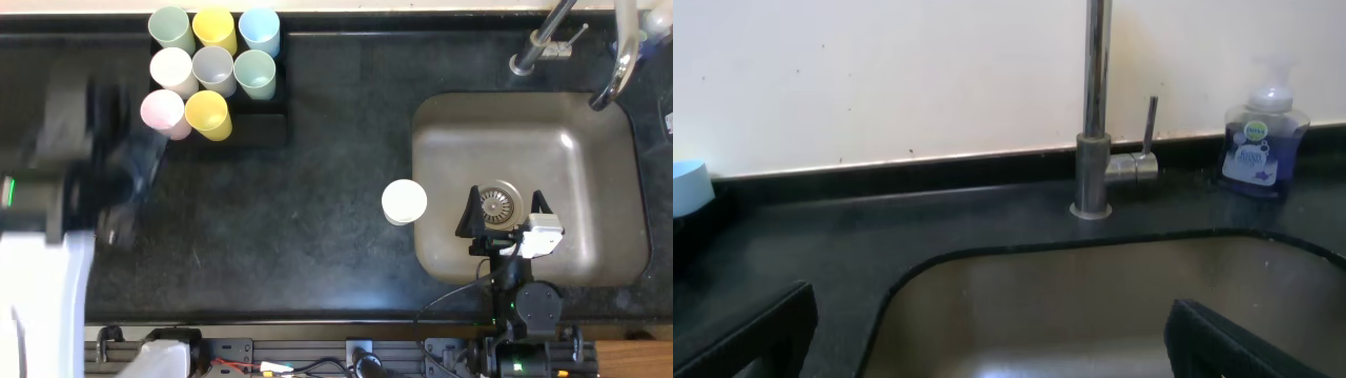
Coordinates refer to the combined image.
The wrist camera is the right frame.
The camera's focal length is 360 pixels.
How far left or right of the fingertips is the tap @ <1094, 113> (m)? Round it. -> right 0.10 m
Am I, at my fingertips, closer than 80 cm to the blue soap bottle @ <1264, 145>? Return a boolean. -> true
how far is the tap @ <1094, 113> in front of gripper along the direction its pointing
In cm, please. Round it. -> about 30 cm
